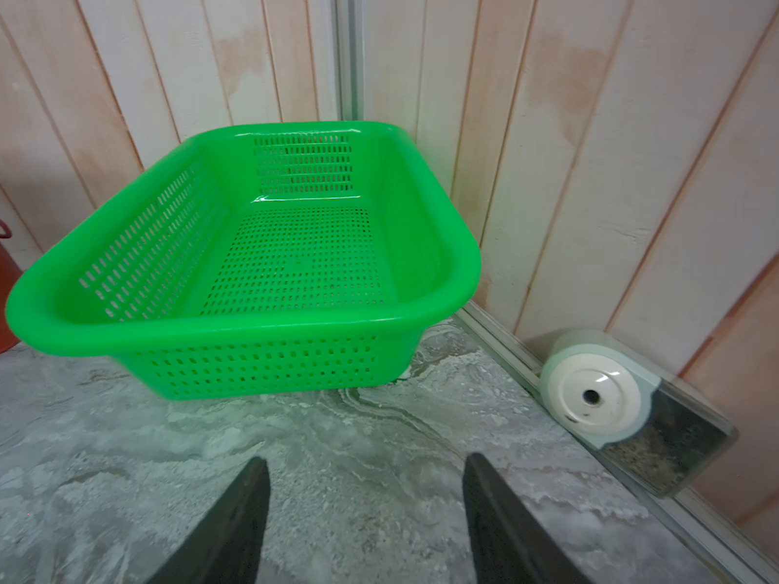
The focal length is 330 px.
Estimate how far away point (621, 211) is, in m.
0.23
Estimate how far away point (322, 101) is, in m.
0.48
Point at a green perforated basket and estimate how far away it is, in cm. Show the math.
Pixel: (272, 364)
Opposite edges: (21, 278), (477, 242)
Size in pixels = sqrt((477 - 21)^2 + (278 - 242)^2) = 457 px
Real size: about 26.9 cm
Depth = focal length * real size / size in pixels = 330 * 26.9 / 457 = 19.4 cm
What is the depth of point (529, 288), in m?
0.31
